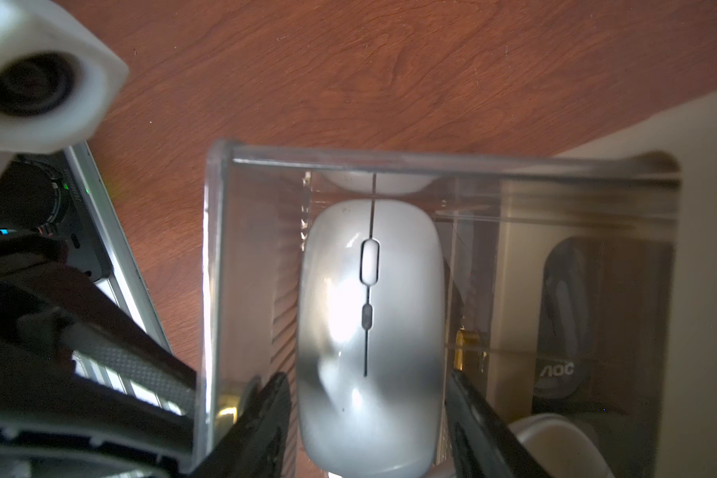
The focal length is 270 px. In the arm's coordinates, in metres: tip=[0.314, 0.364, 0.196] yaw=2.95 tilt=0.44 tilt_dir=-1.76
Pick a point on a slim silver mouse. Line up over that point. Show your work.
Slim silver mouse: pixel (341, 390)
Where the gripper would land: (373, 388)
Error right in the picture ~ -0.011 m
Error up in the picture ~ 0.000 m
Picture right, in the arm's axes = (cos(yaw), sin(yaw)) = (cos(2.95), sin(2.95)) = (-0.982, 0.190)
Picture up, in the arm's axes = (-sin(yaw), cos(yaw)) = (-0.190, -0.982)
Move = error right * picture right + error up * picture up = -0.011 * (-0.982, 0.190) + 0.000 * (-0.190, -0.982) = (0.011, -0.002) m
Goal = tip + move = (0.314, 0.364) + (0.011, -0.002) = (0.325, 0.362) m
Distance to move = sqrt(0.011**2 + (-0.002)**2) = 0.011 m
Lined up before the move (within 0.02 m)? 0.011 < 0.02, so yes
